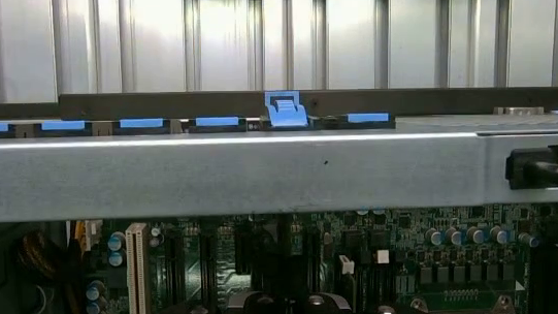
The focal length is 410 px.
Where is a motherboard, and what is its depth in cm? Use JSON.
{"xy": [452, 262], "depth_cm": 25.0}
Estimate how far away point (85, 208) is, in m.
0.09
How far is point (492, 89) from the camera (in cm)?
24.5
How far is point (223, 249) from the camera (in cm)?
24.4
